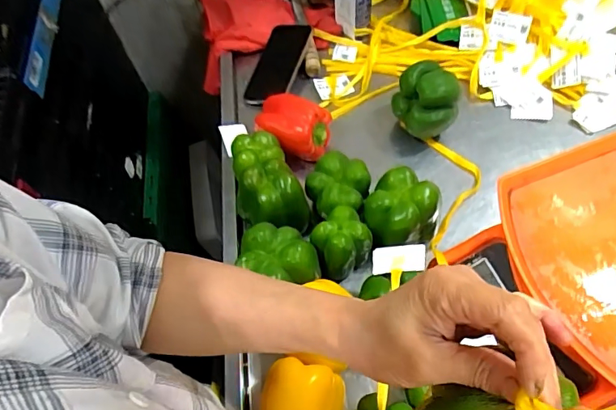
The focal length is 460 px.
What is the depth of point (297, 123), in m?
0.640
